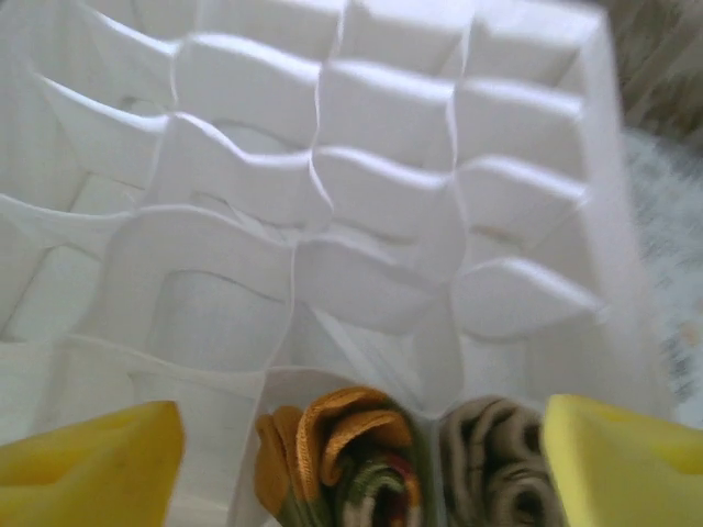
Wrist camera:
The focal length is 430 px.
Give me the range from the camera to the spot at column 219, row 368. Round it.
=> 9 in
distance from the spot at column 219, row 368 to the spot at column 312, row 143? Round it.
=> 5 in
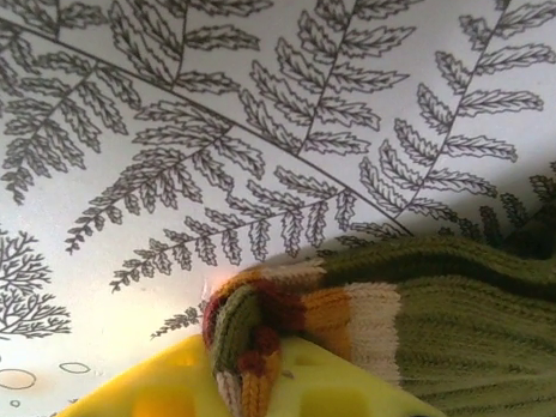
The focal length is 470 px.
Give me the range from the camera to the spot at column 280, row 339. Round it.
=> 3 in
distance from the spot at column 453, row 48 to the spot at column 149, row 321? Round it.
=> 3 in
